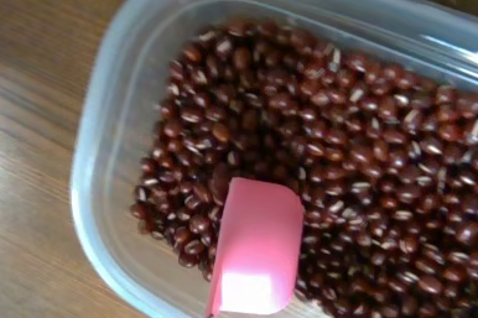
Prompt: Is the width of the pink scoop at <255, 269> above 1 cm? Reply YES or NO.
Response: YES

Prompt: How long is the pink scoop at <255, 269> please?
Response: about 4 cm

